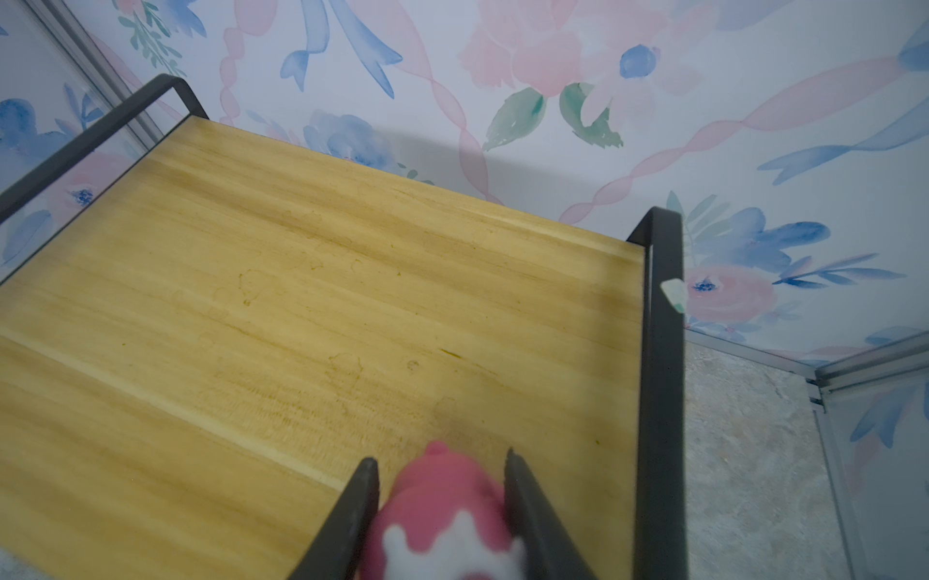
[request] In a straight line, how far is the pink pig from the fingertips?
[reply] 2.4cm.
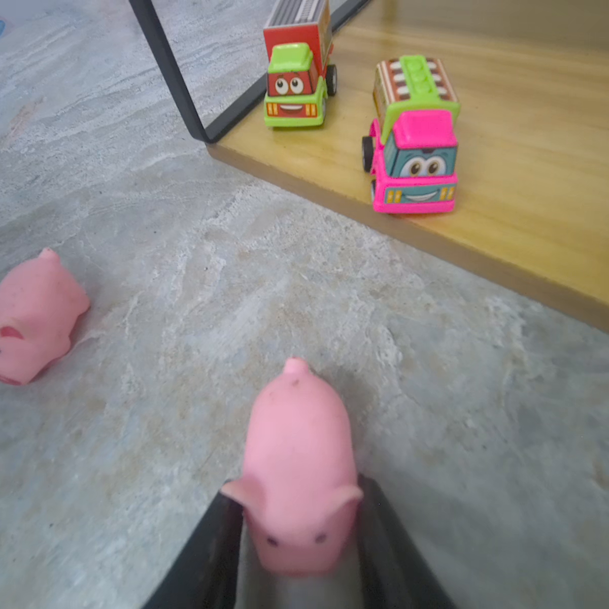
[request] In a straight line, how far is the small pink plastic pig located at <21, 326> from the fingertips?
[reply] 11.2cm.
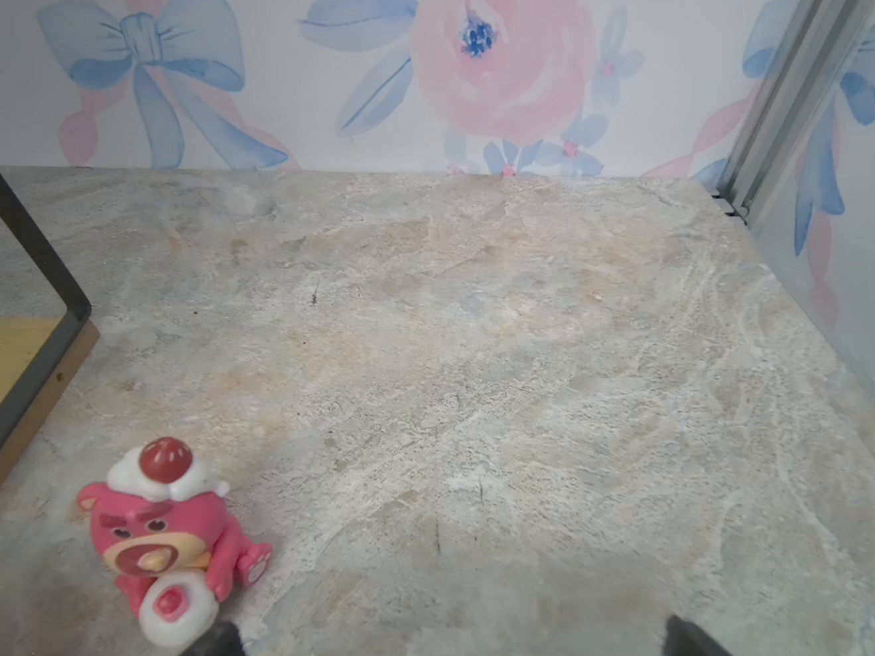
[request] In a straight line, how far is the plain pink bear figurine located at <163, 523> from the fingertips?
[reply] 9.3cm.
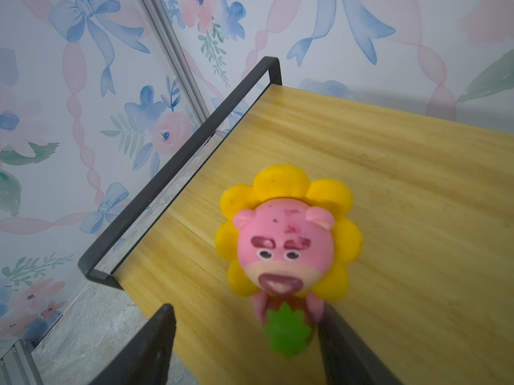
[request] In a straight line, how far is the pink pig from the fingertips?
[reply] 3.8cm.
